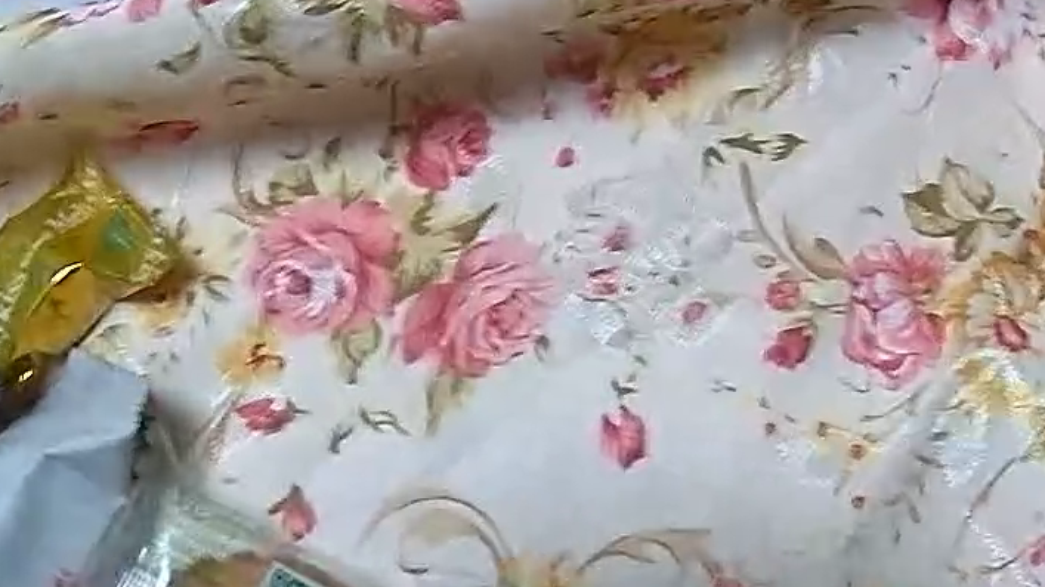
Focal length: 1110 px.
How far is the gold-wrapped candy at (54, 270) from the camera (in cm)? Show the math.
Physical span ≈ 2.6 cm
Endpoints: (7, 218), (100, 322)
Span in pixels = √((100 - 7)² + (322 - 218)²) = 140 px
Distance = focal length × physical span / span in pixels = 1110 × 2.6 / 140 = 20.6 cm
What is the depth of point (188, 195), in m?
0.21
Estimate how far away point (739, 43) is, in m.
0.20
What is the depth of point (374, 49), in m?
0.17
